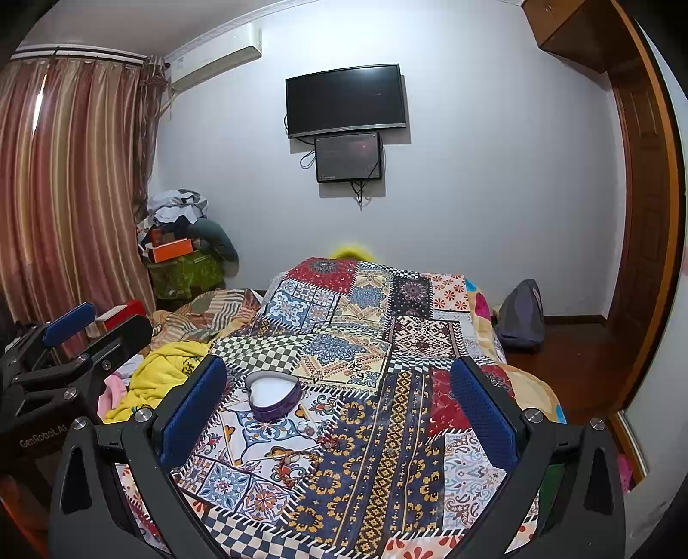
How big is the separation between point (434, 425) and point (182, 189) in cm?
209.2

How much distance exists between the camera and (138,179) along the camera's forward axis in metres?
1.640

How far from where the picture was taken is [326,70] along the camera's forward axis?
1.309 meters

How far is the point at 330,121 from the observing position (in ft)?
4.522

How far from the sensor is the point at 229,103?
1.529 meters

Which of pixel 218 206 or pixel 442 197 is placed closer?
pixel 442 197

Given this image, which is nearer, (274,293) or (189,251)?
(274,293)

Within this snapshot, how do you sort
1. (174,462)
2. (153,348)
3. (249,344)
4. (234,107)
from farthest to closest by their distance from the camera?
(234,107) > (153,348) > (249,344) > (174,462)

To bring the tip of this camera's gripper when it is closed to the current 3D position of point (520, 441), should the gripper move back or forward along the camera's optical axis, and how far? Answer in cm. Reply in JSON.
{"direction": "back", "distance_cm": 7.3}

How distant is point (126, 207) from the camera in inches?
59.04

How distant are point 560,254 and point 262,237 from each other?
211.5 cm

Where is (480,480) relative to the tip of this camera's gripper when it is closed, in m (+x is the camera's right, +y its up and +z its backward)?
(0.168, -0.191, -0.081)

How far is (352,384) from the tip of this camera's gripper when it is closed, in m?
0.346

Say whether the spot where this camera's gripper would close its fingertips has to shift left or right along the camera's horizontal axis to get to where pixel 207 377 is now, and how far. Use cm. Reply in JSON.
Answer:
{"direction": "left", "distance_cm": 5.0}

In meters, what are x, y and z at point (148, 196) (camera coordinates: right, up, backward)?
(-1.640, 0.775, -1.826)

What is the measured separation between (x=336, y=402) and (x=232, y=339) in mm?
343

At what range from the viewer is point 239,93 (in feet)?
4.875

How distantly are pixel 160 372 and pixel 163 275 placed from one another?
1.313 m

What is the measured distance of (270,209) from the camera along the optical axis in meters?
1.746

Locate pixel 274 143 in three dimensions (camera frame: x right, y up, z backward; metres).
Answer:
(-0.401, 0.943, -1.572)

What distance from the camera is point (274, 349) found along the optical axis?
1.769 ft

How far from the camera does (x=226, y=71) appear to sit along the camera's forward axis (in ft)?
4.696

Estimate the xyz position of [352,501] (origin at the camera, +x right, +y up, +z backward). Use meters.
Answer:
(0.022, -0.262, -0.241)

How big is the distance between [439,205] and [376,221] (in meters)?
0.405

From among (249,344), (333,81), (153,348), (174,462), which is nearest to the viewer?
(174,462)

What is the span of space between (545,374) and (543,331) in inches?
11.08
